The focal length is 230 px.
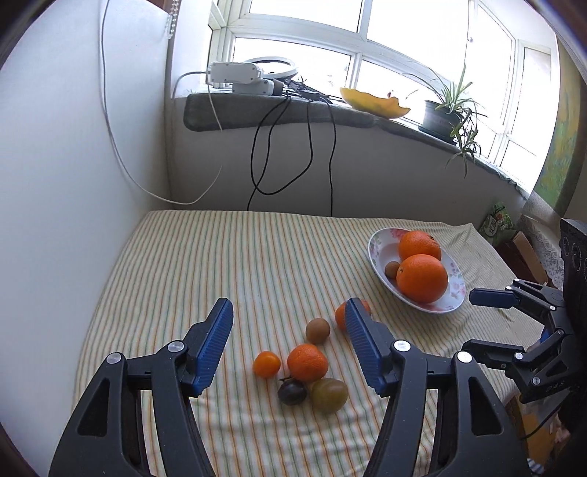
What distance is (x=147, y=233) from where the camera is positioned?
0.991 feet

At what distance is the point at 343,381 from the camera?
18.3 cm

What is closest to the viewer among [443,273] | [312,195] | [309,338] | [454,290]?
[309,338]

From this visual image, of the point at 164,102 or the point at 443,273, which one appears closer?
the point at 443,273

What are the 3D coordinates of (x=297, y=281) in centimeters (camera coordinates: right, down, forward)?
(1.1, 4.8, 28.2)

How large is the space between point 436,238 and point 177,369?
0.509m

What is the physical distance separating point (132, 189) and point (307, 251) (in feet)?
0.978

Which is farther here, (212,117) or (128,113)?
(212,117)

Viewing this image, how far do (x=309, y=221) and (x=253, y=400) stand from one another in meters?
0.294

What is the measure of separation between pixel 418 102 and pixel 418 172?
99.1 centimetres

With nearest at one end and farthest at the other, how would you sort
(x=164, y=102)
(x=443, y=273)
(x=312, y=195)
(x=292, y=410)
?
1. (x=292, y=410)
2. (x=443, y=273)
3. (x=164, y=102)
4. (x=312, y=195)

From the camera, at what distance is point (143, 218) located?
336 millimetres

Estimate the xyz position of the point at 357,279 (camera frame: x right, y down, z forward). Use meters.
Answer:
(0.095, 0.049, 0.297)

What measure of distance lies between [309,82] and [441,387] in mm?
1321

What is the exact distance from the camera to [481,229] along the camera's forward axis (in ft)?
2.409

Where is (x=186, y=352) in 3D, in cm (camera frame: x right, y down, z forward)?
(-3.7, 4.0, 6.9)

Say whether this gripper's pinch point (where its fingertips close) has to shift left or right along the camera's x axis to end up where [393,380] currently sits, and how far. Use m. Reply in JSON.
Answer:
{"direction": "right", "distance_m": 0.036}

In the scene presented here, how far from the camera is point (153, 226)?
0.315 meters

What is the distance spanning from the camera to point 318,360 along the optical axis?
17.1 cm

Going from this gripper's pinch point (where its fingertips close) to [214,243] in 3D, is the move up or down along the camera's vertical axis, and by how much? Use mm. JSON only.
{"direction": "up", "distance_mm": 36}

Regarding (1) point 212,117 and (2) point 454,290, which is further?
(1) point 212,117

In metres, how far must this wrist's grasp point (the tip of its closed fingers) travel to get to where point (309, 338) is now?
0.103

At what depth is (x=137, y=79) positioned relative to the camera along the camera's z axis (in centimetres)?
22.0

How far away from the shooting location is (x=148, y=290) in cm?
22.9

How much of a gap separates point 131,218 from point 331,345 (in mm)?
342

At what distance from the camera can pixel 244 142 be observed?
432mm

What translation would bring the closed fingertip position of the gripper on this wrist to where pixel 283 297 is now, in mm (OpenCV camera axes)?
(-6, 29, 131)
